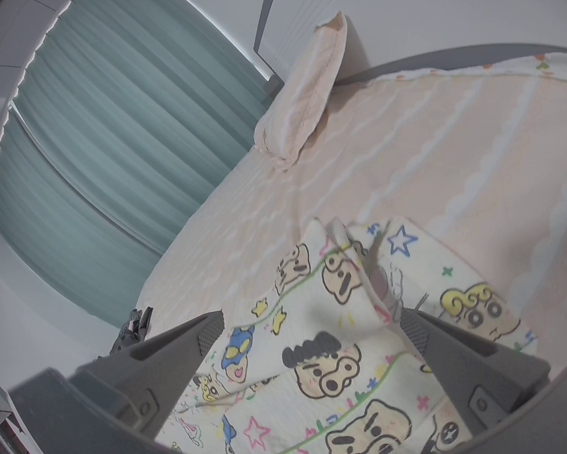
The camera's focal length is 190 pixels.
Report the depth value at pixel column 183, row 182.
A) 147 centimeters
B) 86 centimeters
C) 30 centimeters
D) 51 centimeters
A)

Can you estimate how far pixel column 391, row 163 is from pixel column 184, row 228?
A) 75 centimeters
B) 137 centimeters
B)

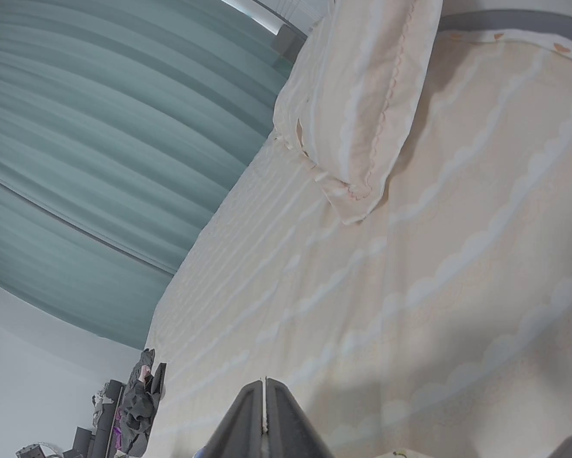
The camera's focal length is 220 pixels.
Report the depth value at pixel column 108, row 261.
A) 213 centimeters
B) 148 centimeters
B)

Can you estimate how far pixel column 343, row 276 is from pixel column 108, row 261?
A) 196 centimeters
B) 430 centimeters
A)

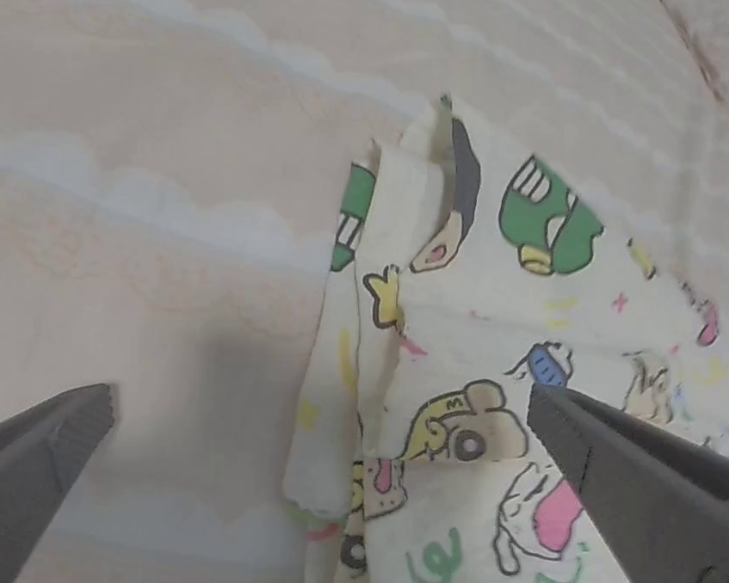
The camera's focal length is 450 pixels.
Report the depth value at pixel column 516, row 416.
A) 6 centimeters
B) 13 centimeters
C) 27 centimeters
B)

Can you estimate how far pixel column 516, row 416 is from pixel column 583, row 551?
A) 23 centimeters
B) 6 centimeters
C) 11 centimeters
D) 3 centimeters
B)

